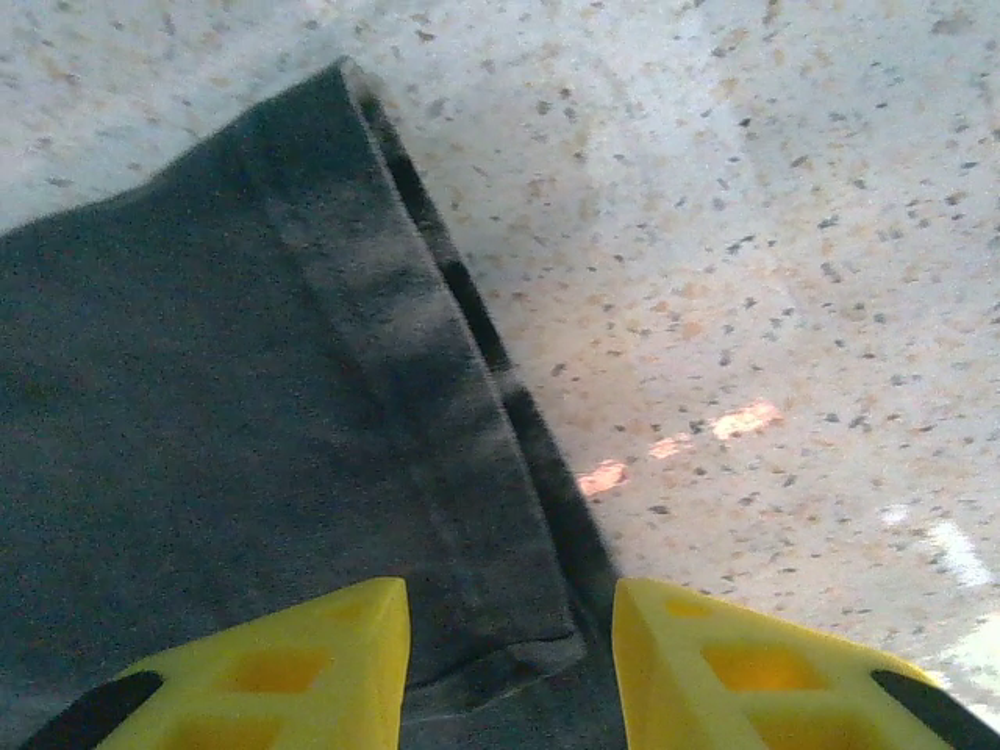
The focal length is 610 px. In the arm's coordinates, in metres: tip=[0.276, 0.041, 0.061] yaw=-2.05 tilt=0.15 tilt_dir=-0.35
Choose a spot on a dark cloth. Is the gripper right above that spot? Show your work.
Dark cloth: at (266, 407)
Spot straight below the gripper: (514, 459)
Gap right in the picture: about -0.053 m
Gap up in the picture: about 0.016 m
Picture right, in the arm's axes = (cos(yaw), sin(yaw)) = (cos(-2.05), sin(-2.05)) = (-0.461, -0.887)
Picture up, in the arm's axes = (-sin(yaw), cos(yaw)) = (0.887, -0.461)
Move = gap right * picture right + gap up * picture up = -0.053 * (-0.461, -0.887) + 0.016 * (0.887, -0.461) = (0.039, 0.040) m
New position = tip + move = (0.276, 0.041) + (0.039, 0.040) = (0.315, 0.081) m
Distance to move = sqrt(0.039^2 + 0.040^2) = 0.056 m
Lined up (within 0.02 m)? 0.056 >= 0.02, so no
